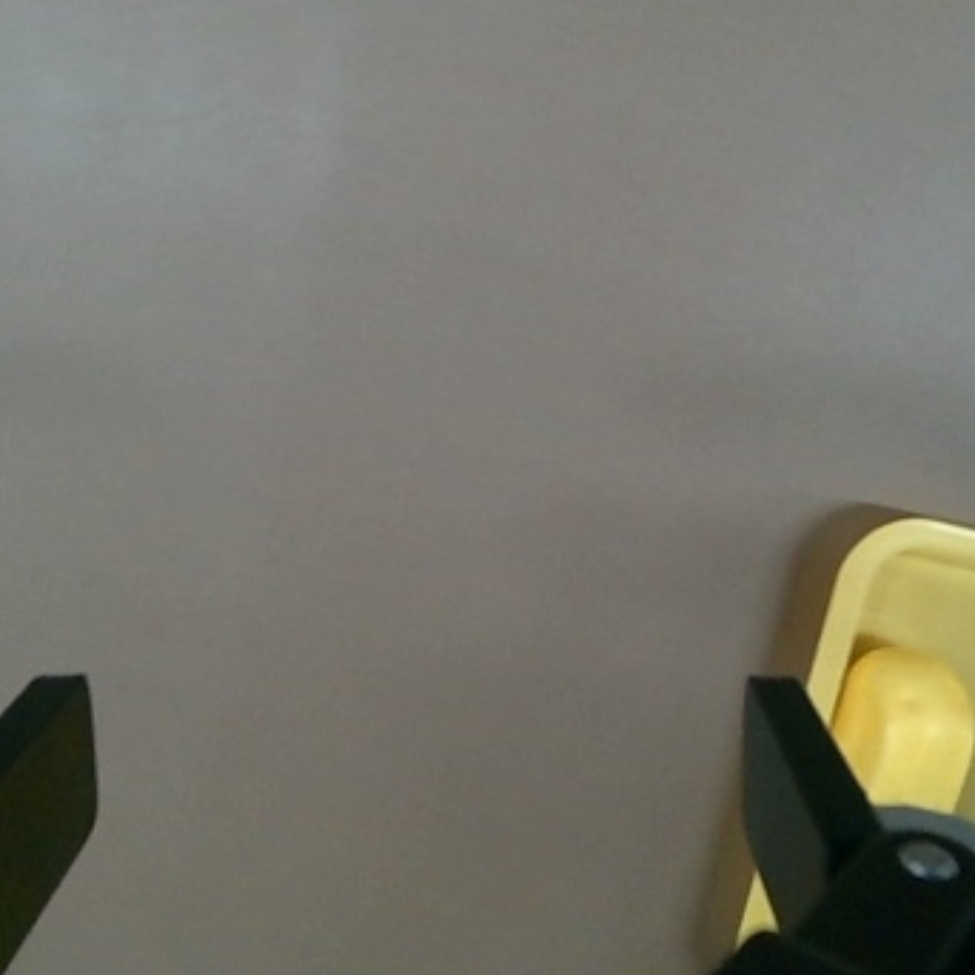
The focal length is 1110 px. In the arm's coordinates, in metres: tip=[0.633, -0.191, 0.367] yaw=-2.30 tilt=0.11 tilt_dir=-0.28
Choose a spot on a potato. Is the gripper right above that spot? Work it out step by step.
Potato: at (905, 719)
Spot straight below the gripper: (505, 474)
Error right in the picture ≈ 0.172 m
Error up in the picture ≈ -0.105 m
Picture right, in the arm's axes = (cos(yaw), sin(yaw)) = (cos(-2.30), sin(-2.30)) = (-0.666, -0.746)
Picture up, in the arm's axes = (-sin(yaw), cos(yaw)) = (0.746, -0.666)
Move = error right × picture right + error up × picture up = 0.172 × (-0.666, -0.746) + (-0.105) × (0.746, -0.666) = (-0.193, -0.058) m
Target = tip + move = (0.633, -0.191) + (-0.193, -0.058) = (0.440, -0.249) m
Length of the move = √((-0.193)² + (-0.058)²) = 0.202 m
Lined up (within 0.02 m)? 0.202 ≥ 0.02, so no
